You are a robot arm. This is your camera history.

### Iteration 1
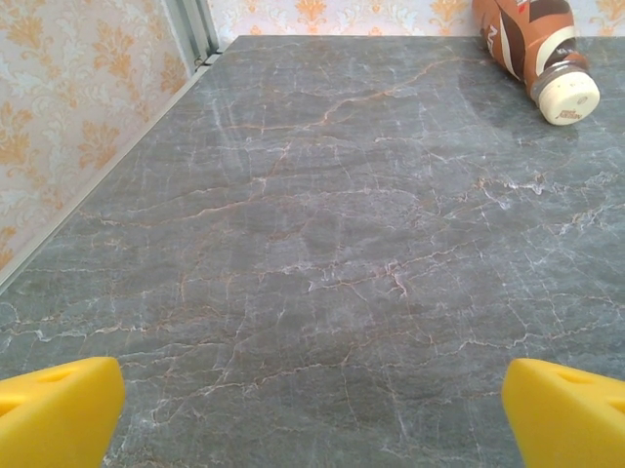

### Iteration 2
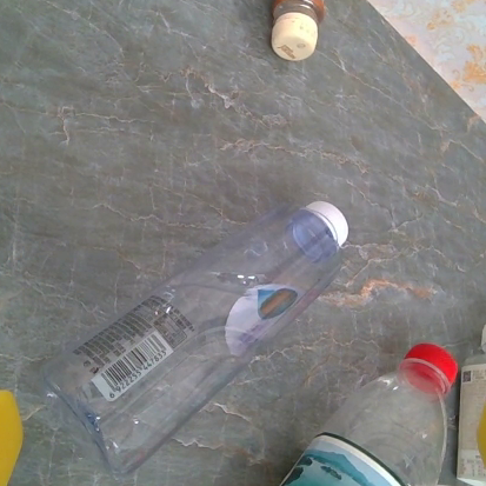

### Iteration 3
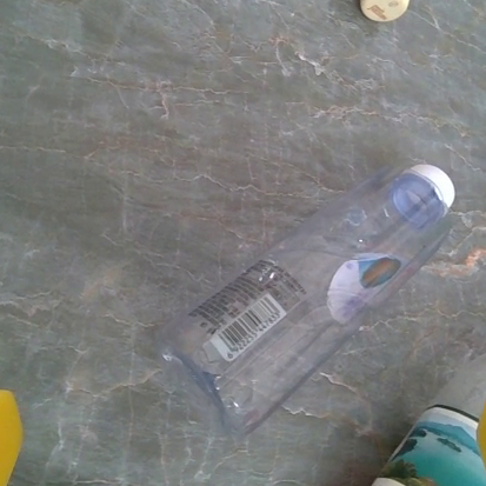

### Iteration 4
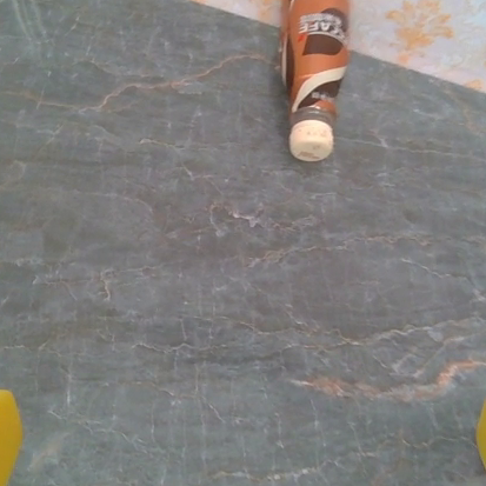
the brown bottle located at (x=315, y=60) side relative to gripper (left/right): right
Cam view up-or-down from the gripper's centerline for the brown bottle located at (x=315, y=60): up
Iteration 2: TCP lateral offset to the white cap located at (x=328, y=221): 4.6 cm right
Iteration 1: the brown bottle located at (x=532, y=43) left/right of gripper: right
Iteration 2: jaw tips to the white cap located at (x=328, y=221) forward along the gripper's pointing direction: 17.6 cm
